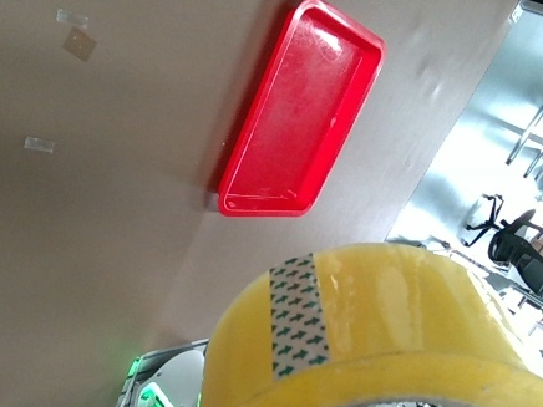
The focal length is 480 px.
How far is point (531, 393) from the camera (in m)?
0.111
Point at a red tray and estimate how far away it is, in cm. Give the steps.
Location: (325, 61)
Edges: (249, 215), (346, 16)
Apparent size = √((346 - 249)² + (215 - 16)²) = 221 px
Actual size ≈ 34.7 cm
Depth = focal length × actual size / apparent size = 480 × 34.7 / 221 = 75.4 cm
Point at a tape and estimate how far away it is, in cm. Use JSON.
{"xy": [390, 326], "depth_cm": 11.4}
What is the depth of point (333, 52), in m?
0.789
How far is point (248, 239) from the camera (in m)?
0.927
